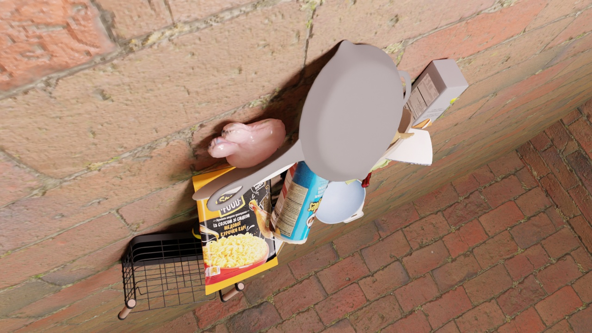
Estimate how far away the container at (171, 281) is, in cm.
91.6
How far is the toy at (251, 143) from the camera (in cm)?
61.0
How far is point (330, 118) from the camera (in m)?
0.55
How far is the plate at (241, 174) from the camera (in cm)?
64.5
